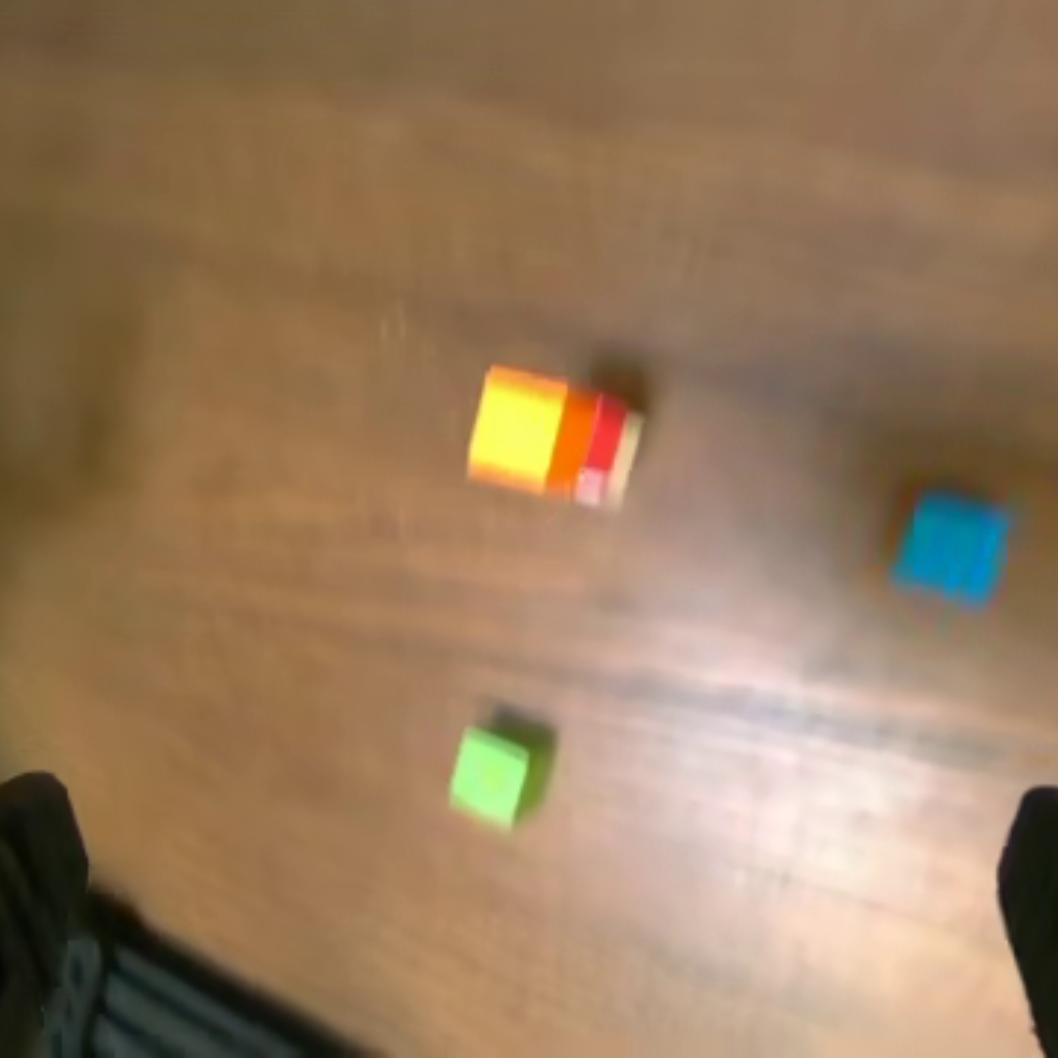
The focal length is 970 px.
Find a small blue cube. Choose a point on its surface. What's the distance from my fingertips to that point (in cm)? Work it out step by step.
Where the fingertips would meet: pixel (535, 835), depth: about 9.9 cm
Small blue cube: pixel (950, 545), depth: about 27.9 cm
Forward = object depth - fingertip depth = 27.9 - 9.9 = 18.0 cm
Right of the fingertips: about 12.1 cm
Down from the fingertips: about -2.9 cm
Distance = sqrt(forward^2 + right^2 + down^2) = sqrt(18.0^2 + 12.1^2 + (-2.9)^2) = 21.9 cm
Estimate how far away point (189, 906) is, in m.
0.413
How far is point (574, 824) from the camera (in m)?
0.348
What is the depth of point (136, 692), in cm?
42.7
